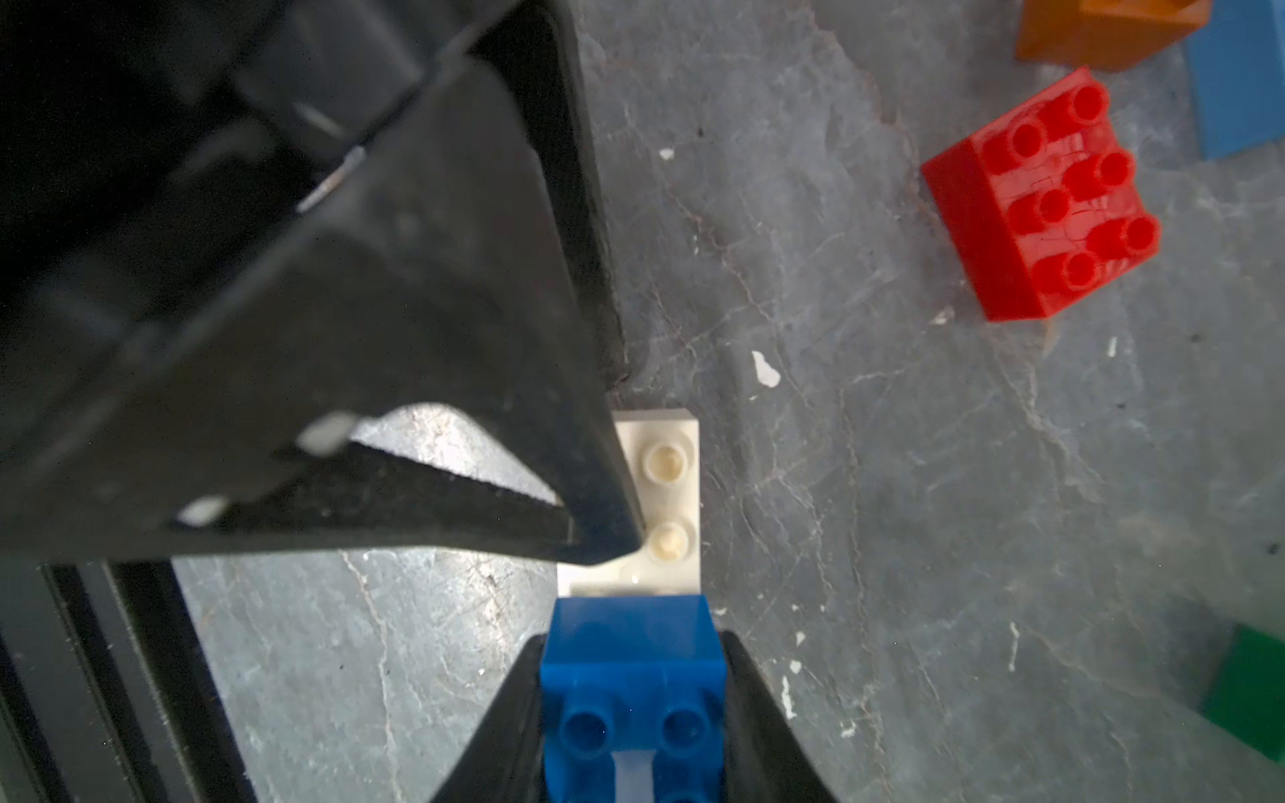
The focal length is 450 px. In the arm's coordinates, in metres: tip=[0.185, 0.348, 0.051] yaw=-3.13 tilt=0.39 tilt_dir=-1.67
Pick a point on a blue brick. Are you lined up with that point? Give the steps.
Blue brick: at (632, 646)
Where the gripper would land: (633, 657)
Error right in the picture: about -0.002 m
Error up in the picture: about 0.010 m
Picture right, in the arm's axes = (cos(yaw), sin(yaw)) = (cos(-3.13), sin(-3.13)) = (-1.000, -0.012)
Picture up, in the arm's axes = (-sin(yaw), cos(yaw)) = (0.012, -1.000)
Move = error right * picture right + error up * picture up = -0.002 * (-1.000, -0.012) + 0.010 * (0.012, -1.000) = (0.002, -0.010) m
New position = tip + move = (0.185, 0.348) + (0.002, -0.010) = (0.187, 0.338) m
Distance to move = sqrt(0.002^2 + (-0.010)^2) = 0.010 m
Lined up (within 0.02 m)? 0.010 < 0.02, so yes
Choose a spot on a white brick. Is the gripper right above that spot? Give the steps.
White brick: at (667, 487)
Where the gripper would land: (633, 657)
Error right in the picture: about 0.006 m
Error up in the picture: about 0.033 m
Picture right, in the arm's axes = (cos(yaw), sin(yaw)) = (cos(-3.13), sin(-3.13)) = (-1.000, -0.012)
Picture up, in the arm's axes = (-sin(yaw), cos(yaw)) = (0.012, -1.000)
Move = error right * picture right + error up * picture up = 0.006 * (-1.000, -0.012) + 0.033 * (0.012, -1.000) = (-0.006, -0.033) m
New position = tip + move = (0.185, 0.348) + (-0.006, -0.033) = (0.179, 0.315) m
Distance to move = sqrt((-0.006)^2 + (-0.033)^2) = 0.034 m
Lined up (within 0.02 m)? 0.034 >= 0.02, so no
